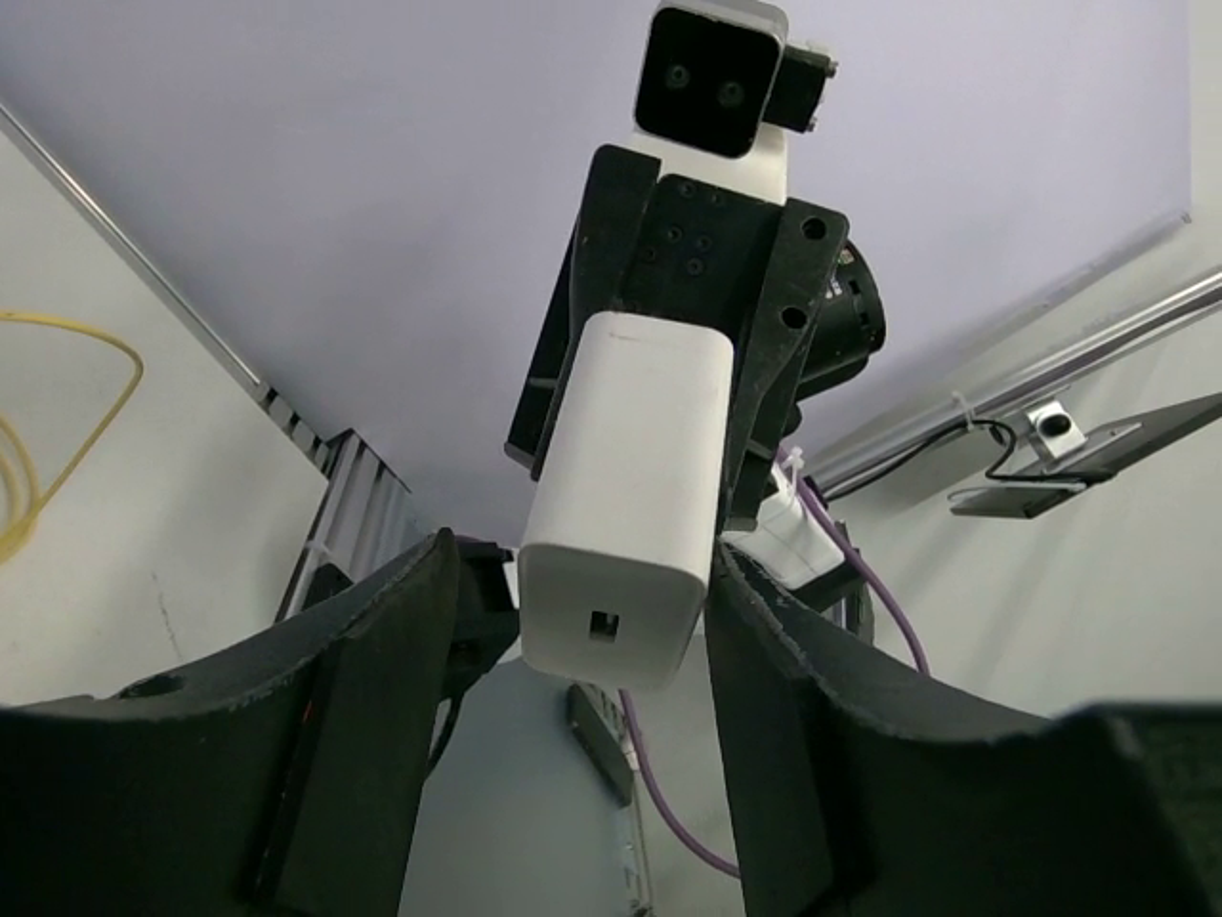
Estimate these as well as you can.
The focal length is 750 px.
The true length of the white socket block at (621,530), not its pixel size, is 74 millimetres.
